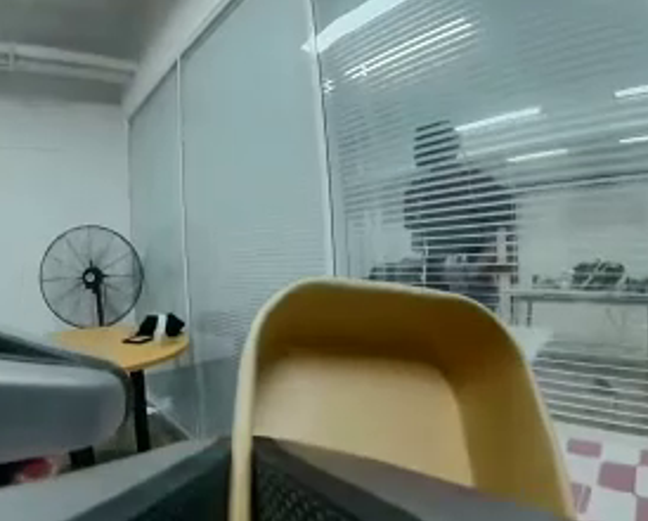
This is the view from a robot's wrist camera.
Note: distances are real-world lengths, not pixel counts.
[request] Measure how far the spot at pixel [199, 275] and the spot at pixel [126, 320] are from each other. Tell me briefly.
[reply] 1.4 m or so.
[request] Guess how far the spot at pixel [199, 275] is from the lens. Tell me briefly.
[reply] Roughly 1.8 m.
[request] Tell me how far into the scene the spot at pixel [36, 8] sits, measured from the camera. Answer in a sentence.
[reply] I'd estimate 1.8 m.
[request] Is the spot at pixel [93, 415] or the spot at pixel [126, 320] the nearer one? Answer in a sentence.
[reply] The spot at pixel [93, 415] is closest.
